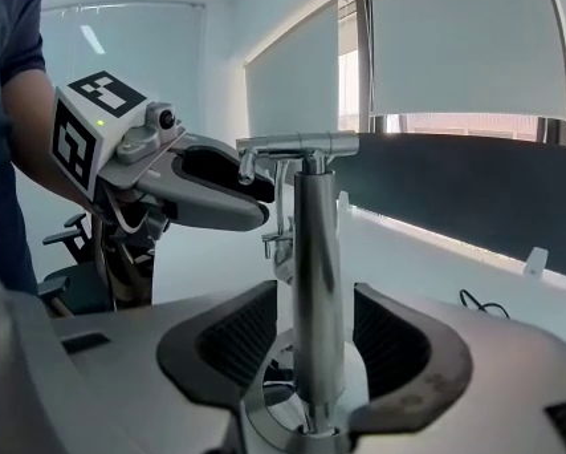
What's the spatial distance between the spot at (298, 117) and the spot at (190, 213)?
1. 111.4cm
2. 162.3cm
1
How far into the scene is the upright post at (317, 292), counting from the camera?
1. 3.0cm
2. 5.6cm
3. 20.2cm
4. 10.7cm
4
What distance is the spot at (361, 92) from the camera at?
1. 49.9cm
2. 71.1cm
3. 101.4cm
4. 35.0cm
2
